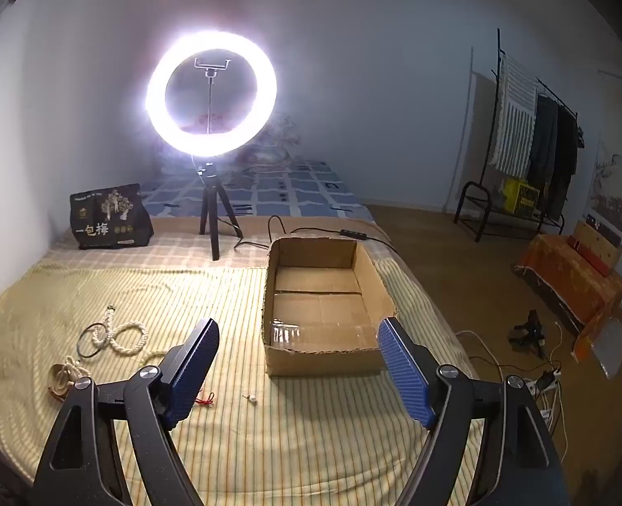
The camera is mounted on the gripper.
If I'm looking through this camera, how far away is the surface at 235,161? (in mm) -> ~1174 millimetres
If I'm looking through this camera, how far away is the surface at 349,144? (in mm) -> ~1680 millimetres
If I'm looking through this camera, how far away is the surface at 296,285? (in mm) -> ~449 millimetres
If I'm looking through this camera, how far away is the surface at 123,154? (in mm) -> ~808 millimetres
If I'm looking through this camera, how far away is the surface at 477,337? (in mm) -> ~791 millimetres
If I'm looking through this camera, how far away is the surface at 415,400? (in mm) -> ~70 millimetres
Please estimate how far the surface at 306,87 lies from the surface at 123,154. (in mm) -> ~1210 millimetres
